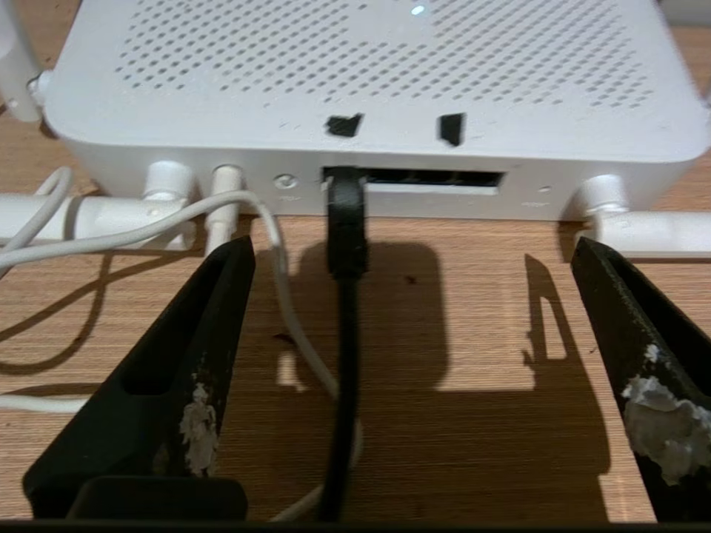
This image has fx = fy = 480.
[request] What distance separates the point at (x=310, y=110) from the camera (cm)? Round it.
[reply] I'd estimate 13 cm.
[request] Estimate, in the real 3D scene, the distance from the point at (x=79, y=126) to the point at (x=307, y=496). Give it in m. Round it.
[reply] Approximately 0.11 m.
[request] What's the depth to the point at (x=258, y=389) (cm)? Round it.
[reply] 13 cm from the camera.
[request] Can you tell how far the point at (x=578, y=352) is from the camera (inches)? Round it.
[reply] It's about 5 in away.
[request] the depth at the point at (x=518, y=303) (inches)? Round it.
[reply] Looks like 6 in.
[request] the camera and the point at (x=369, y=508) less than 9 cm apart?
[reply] No
